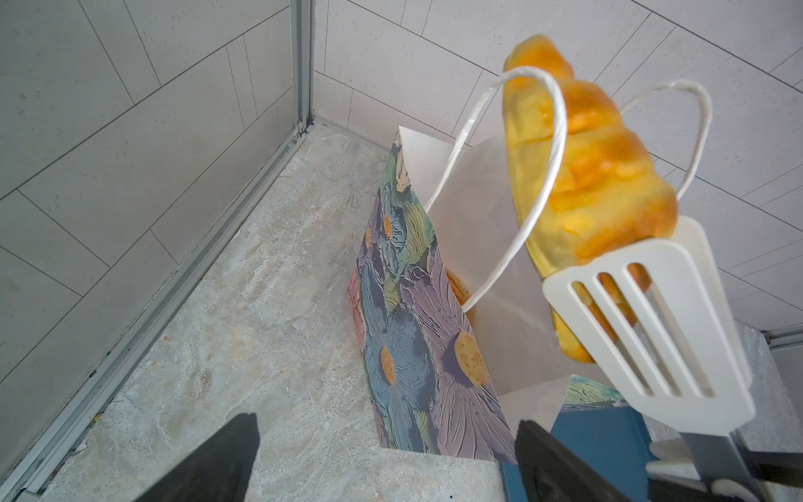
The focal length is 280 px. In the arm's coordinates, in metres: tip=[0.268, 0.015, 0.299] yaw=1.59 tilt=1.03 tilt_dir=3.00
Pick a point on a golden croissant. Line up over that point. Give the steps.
Golden croissant: at (612, 204)
Where the gripper would land: (321, 442)
Offset right in the picture ≈ 0.073 m
Offset up in the picture ≈ 0.067 m
Picture right, in the arm's axes = (cos(yaw), sin(yaw)) = (cos(1.59), sin(1.59)) = (-0.019, 1.000)
Picture up, in the arm's axes = (-sin(yaw), cos(yaw)) = (-1.000, -0.019)
Move = offset right × picture right + offset up × picture up = 0.073 × (-0.019, 1.000) + 0.067 × (-1.000, -0.019) = (-0.068, 0.072) m
Goal = tip + move = (0.268, 0.015) + (-0.068, 0.072) = (0.200, 0.087) m
Length of the move = √((-0.068)² + 0.072²) = 0.099 m
Already lined up (within 0.02 m)? 0.099 ≥ 0.02, so no
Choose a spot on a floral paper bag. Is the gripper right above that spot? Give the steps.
Floral paper bag: at (430, 388)
Where the gripper would land: (321, 442)
Offset right in the picture ≈ 0.061 m
Offset up in the picture ≈ 0.030 m
Picture right, in the arm's axes = (cos(yaw), sin(yaw)) = (cos(1.59), sin(1.59)) = (-0.019, 1.000)
Picture up, in the arm's axes = (-sin(yaw), cos(yaw)) = (-1.000, -0.019)
Move = offset right × picture right + offset up × picture up = 0.061 × (-0.019, 1.000) + 0.030 × (-1.000, -0.019) = (-0.031, 0.060) m
Goal = tip + move = (0.268, 0.015) + (-0.031, 0.060) = (0.237, 0.075) m
Length of the move = √((-0.031)² + 0.060²) = 0.068 m
Lined up (within 0.02 m)? 0.068 ≥ 0.02, so no
